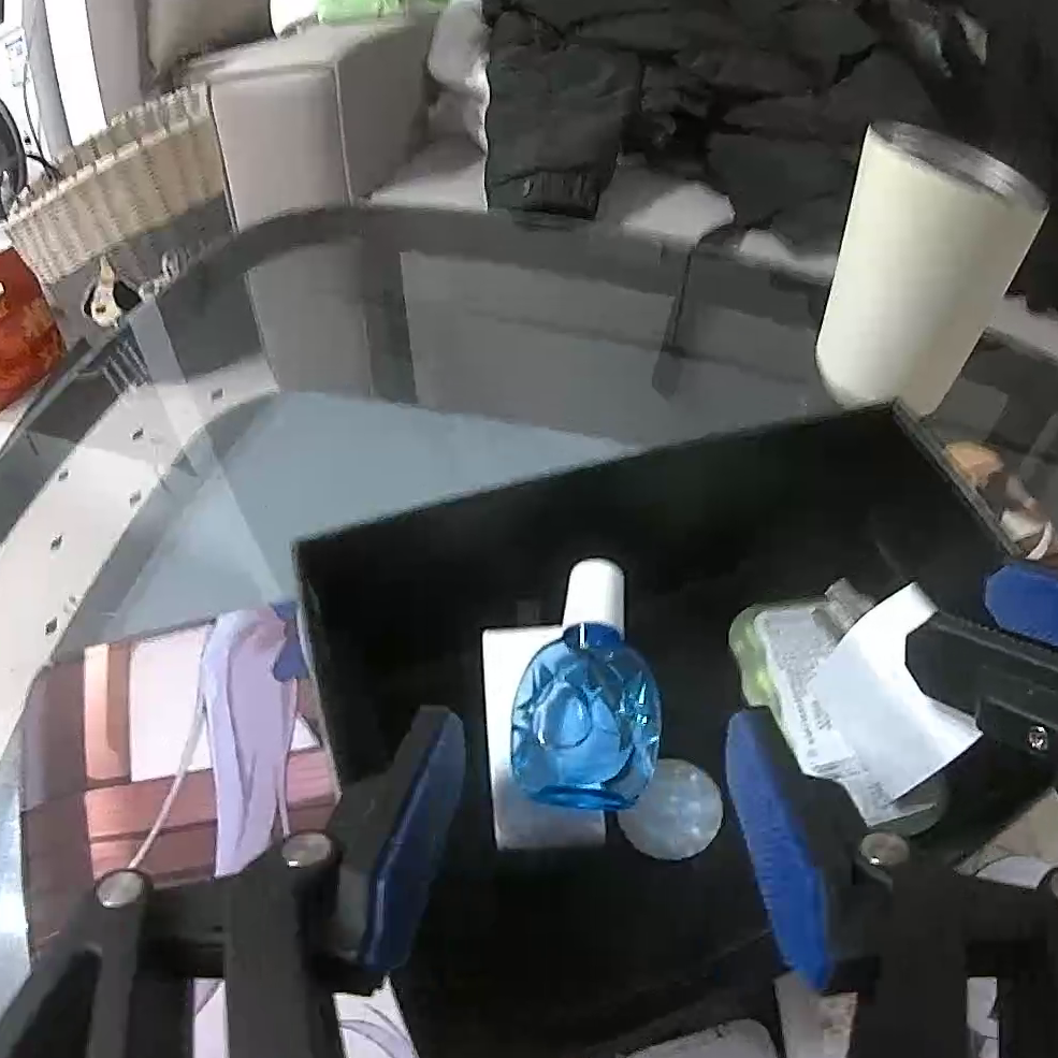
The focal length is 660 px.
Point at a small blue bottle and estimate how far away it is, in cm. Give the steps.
Location: (585, 711)
Edge pixels: (518, 685), (656, 685)
Size in pixels = 656 − 518 = 138 px
True size ≈ 2.9 cm
Distance = focal length × true size ÷ size in pixels = 660 × 2.9 ÷ 138 = 13.9 cm
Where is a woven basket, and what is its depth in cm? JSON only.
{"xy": [156, 163], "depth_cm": 64.0}
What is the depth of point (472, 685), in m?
0.182
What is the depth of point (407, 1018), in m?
0.083
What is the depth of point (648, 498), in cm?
17.0
